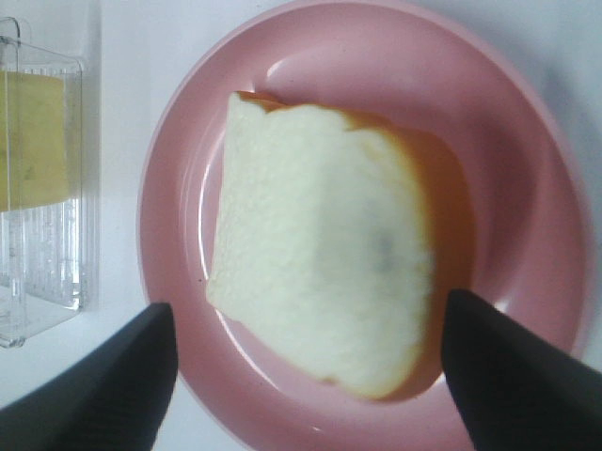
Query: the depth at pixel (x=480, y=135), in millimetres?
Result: 175
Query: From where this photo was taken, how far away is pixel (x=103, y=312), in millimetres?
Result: 321
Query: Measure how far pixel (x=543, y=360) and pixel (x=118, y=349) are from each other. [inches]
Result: 3.1
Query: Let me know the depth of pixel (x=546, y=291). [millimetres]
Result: 171
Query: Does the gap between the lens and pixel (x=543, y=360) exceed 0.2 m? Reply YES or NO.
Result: NO
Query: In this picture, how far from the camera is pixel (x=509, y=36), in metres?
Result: 0.179
